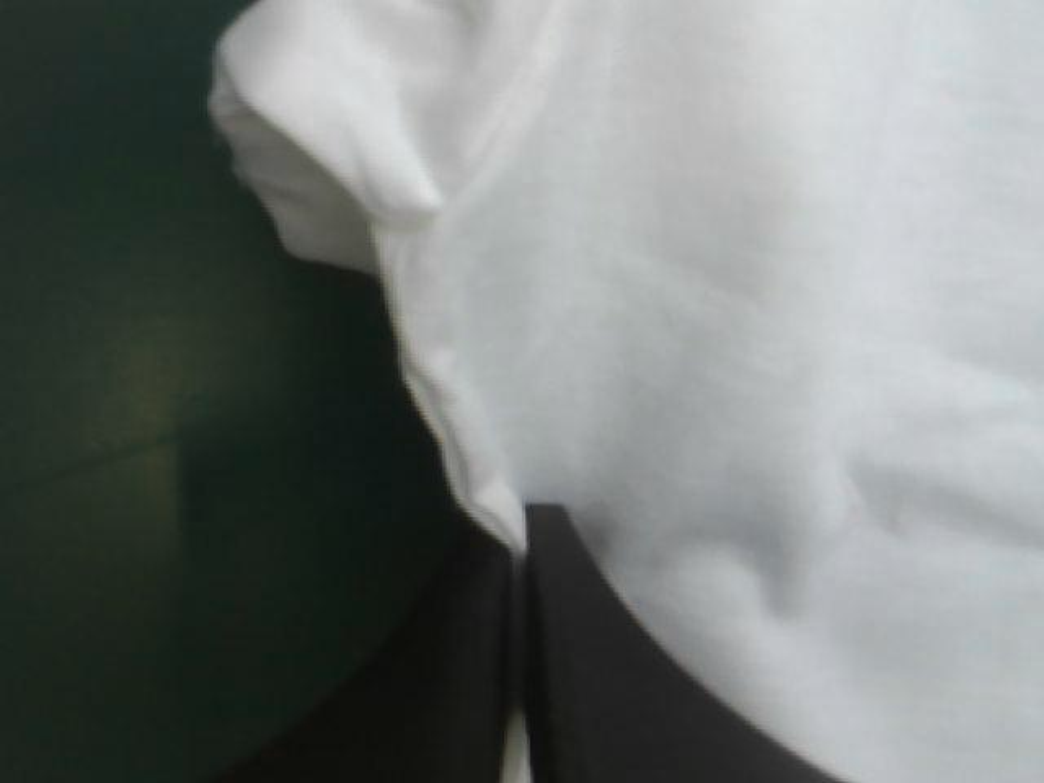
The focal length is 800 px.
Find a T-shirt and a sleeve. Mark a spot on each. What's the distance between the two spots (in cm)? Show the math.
T-shirt: at (708, 269), depth ≈ 12.6 cm
Sleeve: at (371, 105), depth ≈ 11.4 cm
Gap in the image plane ≈ 5.5 cm
Depth gap = 12.6 - 11.4 = 1.2 cm
Distance = √(gap in the image plane² + depth gap²) = √(5.5² + 1.2²) = 5.6 cm
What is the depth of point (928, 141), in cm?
13.0
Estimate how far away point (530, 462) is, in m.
0.13
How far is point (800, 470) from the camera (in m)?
0.13
